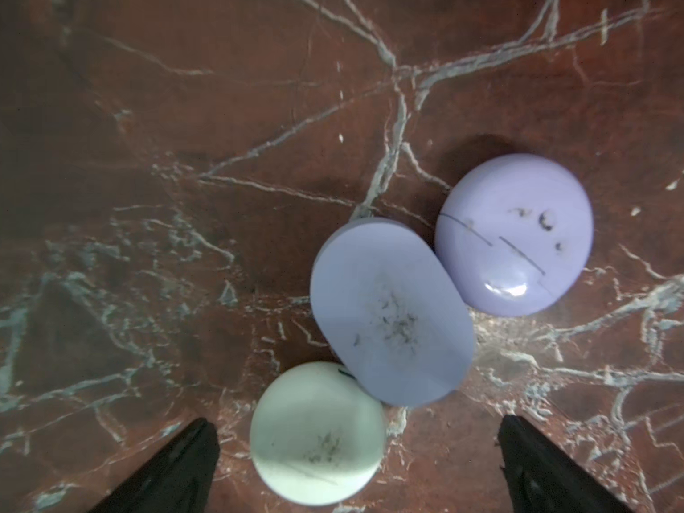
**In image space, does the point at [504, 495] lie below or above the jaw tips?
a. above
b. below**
b

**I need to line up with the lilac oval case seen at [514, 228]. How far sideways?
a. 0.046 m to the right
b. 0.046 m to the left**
a

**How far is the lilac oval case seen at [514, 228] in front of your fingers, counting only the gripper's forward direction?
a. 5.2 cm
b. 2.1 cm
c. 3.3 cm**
b

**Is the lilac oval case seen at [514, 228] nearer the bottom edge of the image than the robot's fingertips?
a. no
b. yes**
a

